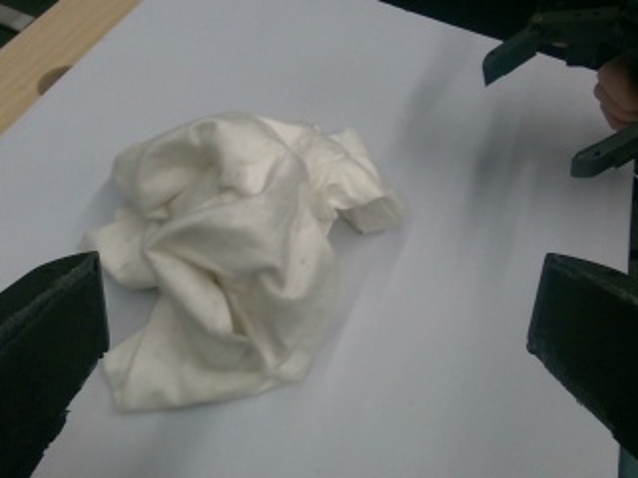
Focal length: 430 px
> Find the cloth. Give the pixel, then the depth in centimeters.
x=246, y=259, 21.3 centimeters
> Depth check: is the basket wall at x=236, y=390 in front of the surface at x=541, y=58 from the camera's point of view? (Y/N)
Basket wall not visible
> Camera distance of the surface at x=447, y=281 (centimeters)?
33.1
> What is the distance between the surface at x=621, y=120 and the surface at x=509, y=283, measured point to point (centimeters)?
13.3
